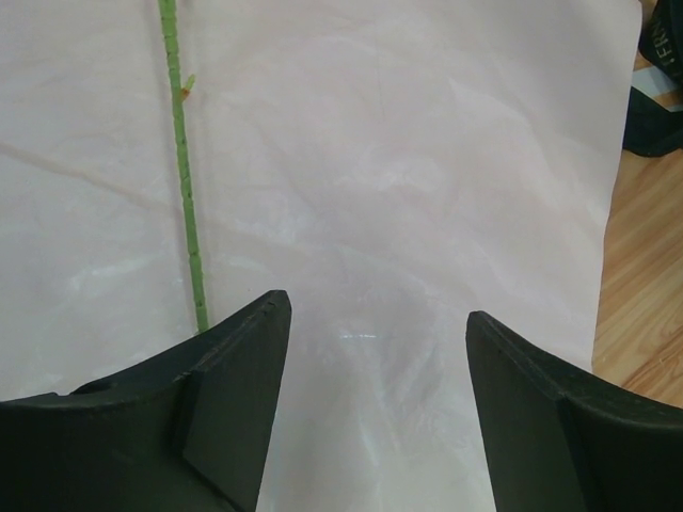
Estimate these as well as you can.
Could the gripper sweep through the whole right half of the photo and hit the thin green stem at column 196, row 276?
no
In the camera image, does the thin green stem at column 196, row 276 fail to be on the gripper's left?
no
